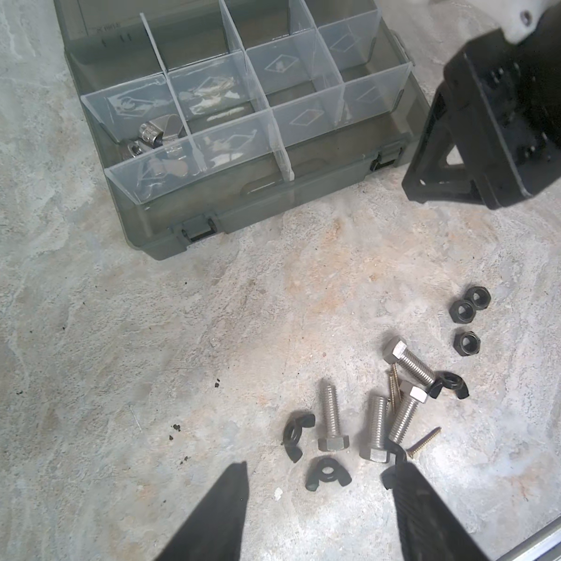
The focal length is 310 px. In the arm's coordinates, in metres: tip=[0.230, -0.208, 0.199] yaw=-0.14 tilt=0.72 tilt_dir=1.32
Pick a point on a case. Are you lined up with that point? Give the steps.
Case: at (258, 201)
Where the gripper would land if lowered vertically: (299, 417)
Offset right in the image: about -0.040 m
Offset up in the image: about 0.170 m
Image right, in the arm's axes = (cos(yaw), sin(yaw)) = (cos(-0.14), sin(-0.14)) = (0.990, -0.140)
Image up, in the arm's axes = (-sin(yaw), cos(yaw)) = (0.140, 0.990)
Move = offset right * image right + offset up * image up = -0.040 * (0.990, -0.140) + 0.170 * (0.140, 0.990) = (-0.016, 0.174) m
Goal = tip + move = (0.230, -0.208) + (-0.016, 0.174) = (0.214, -0.034) m
Length of the move = sqrt((-0.016)^2 + 0.174^2) = 0.175 m
Lined up (within 0.02 m)? 0.175 >= 0.02, so no
